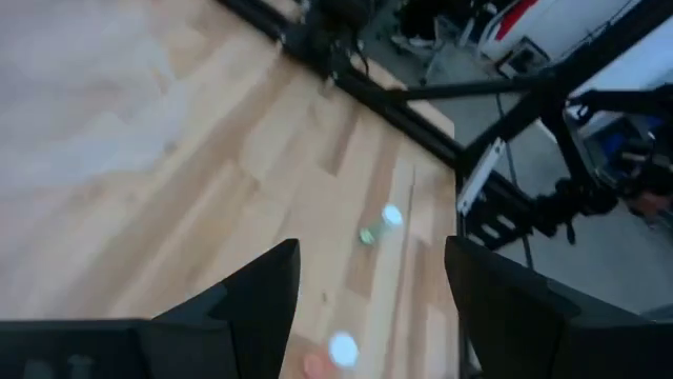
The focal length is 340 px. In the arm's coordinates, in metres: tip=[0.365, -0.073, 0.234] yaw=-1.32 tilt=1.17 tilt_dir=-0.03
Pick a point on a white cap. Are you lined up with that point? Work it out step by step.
White cap: pixel (344, 352)
Spot straight below the gripper: below the image
Error right in the image ≈ 0.104 m
Error up in the image ≈ 0.032 m
Image right, in the arm's axes = (cos(yaw), sin(yaw)) = (cos(-1.32), sin(-1.32)) = (0.248, -0.969)
Image up, in the arm's axes = (-sin(yaw), cos(yaw)) = (0.969, 0.248)
Move = error right · image right + error up · image up = 0.104 · (0.248, -0.969) + 0.032 · (0.969, 0.248) = (0.057, -0.093) m
Target = tip + move = (0.365, -0.073) + (0.057, -0.093) = (0.422, -0.166) m
Distance to move = √(0.057² + (-0.093)²) = 0.109 m
Lined up (within 0.02 m)? 0.109 ≥ 0.02, so no
